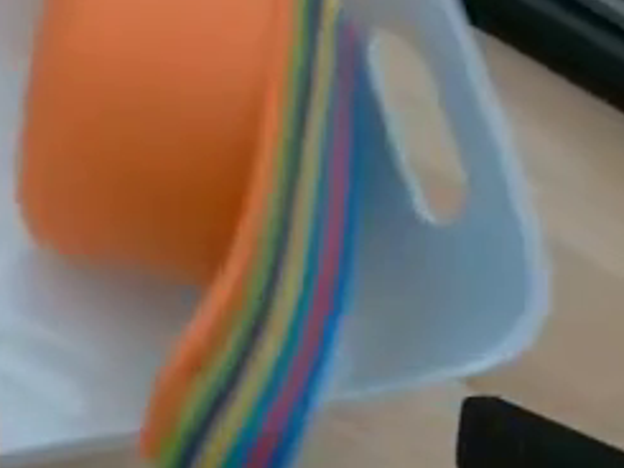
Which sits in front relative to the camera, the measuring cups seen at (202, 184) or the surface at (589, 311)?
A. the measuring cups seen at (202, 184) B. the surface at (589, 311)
A
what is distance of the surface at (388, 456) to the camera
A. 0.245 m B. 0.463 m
A
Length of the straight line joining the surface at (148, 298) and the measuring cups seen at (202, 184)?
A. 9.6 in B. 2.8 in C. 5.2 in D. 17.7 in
B
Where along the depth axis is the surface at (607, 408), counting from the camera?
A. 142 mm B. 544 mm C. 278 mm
C
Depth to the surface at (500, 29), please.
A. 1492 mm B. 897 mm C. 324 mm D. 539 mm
C
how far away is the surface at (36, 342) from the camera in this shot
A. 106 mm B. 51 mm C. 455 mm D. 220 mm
D
